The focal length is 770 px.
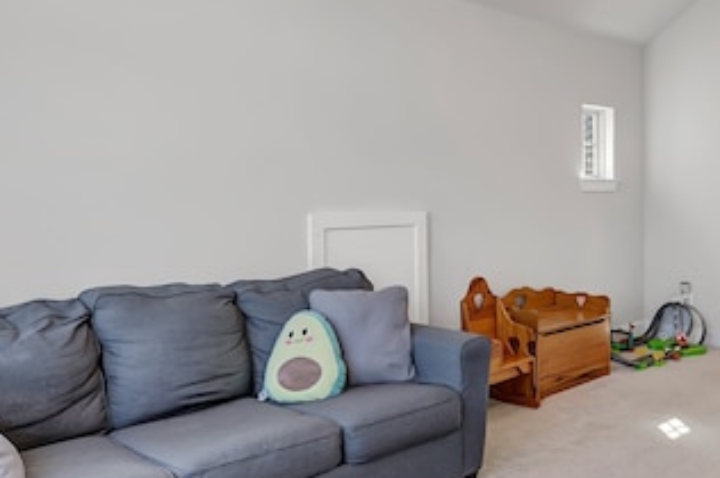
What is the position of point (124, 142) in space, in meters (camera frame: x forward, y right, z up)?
(3.36, -0.98, 0.42)

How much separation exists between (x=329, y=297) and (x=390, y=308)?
276mm

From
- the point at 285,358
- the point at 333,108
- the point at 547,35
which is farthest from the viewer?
the point at 547,35

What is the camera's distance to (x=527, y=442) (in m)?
3.85

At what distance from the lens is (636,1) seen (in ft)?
17.8

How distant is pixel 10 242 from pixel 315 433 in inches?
54.2

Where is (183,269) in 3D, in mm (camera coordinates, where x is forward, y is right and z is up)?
(3567, -770, -126)

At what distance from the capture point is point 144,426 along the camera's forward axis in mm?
2902

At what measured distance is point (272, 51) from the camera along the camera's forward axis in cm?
380

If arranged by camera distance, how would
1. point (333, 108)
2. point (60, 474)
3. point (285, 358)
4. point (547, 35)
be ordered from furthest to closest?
1. point (547, 35)
2. point (333, 108)
3. point (285, 358)
4. point (60, 474)

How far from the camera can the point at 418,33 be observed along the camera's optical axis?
4.44 metres

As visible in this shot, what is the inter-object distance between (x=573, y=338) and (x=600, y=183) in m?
1.55

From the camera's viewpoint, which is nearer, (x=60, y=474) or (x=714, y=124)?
(x=60, y=474)

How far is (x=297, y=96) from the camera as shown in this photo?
3.91 meters

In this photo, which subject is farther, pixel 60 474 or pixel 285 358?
pixel 285 358

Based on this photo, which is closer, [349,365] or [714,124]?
[349,365]

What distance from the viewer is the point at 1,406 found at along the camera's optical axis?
8.77 feet

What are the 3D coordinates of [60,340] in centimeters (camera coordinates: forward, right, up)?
(287, -103, -34)

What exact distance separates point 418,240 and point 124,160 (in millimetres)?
1779

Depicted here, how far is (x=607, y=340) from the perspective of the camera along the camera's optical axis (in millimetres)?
5058

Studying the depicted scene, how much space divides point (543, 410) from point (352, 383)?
152cm

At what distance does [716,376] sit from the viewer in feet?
16.4

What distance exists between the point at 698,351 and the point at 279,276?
11.3 feet
